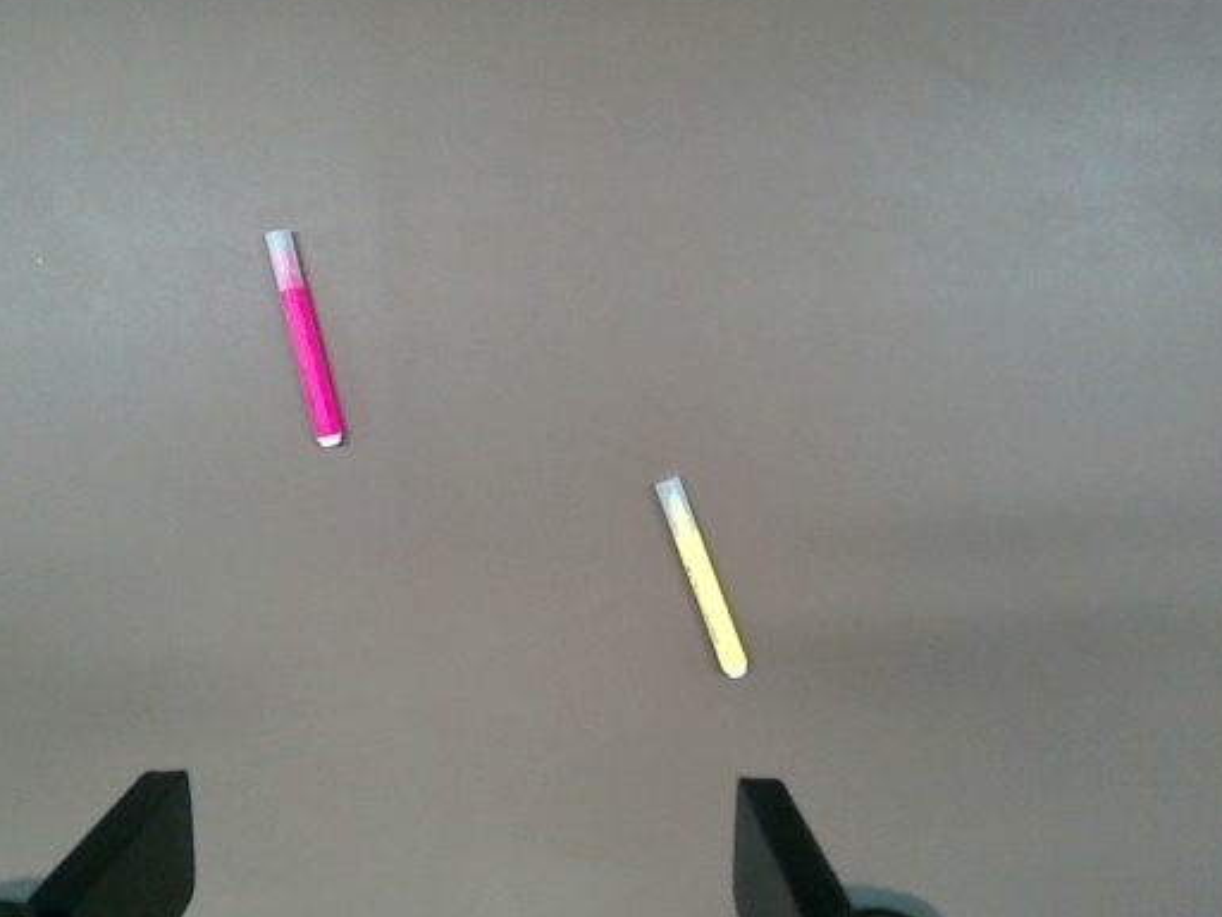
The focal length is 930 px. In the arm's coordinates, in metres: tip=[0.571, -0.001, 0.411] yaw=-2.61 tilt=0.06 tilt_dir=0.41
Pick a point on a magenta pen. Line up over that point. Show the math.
Magenta pen: at (313, 366)
Spot straight below the gripper: (548, 489)
Offset right in the image ≈ -0.142 m
Offset up in the image ≈ 0.076 m
Image right, in the arm's axes = (cos(yaw), sin(yaw)) = (cos(-2.61), sin(-2.61)) = (-0.862, -0.507)
Image up, in the arm's axes = (-sin(yaw), cos(yaw)) = (0.507, -0.862)
Move = offset right * image right + offset up * image up = -0.142 * (-0.862, -0.507) + 0.076 * (0.507, -0.862) = (0.161, 0.006) m
Target = tip + move = (0.571, -0.001) + (0.161, 0.006) = (0.732, 0.005) m
Distance to move = sqrt(0.161^2 + 0.006^2) = 0.161 m
Lined up before the move (within 0.02 m)? 0.161 >= 0.02, so no
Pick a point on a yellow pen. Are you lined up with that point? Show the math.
Yellow pen: at (674, 495)
Spot straight below the gripper: (548, 489)
Offset right in the image ≈ 0.077 m
Offset up in the image ≈ -0.005 m
Image right, in the arm's axes = (cos(yaw), sin(yaw)) = (cos(-2.61), sin(-2.61)) = (-0.862, -0.507)
Image up, in the arm's axes = (-sin(yaw), cos(yaw)) = (0.507, -0.862)
Move = offset right * image right + offset up * image up = 0.077 * (-0.862, -0.507) + (-0.005) * (0.507, -0.862) = (-0.069, -0.035) m
Target = tip + move = (0.571, -0.001) + (-0.069, -0.035) = (0.502, -0.036) m
Distance to move = sqrt((-0.069)^2 + (-0.035)^2) = 0.077 m
Lined up (within 0.02 m)? 0.077 >= 0.02, so no
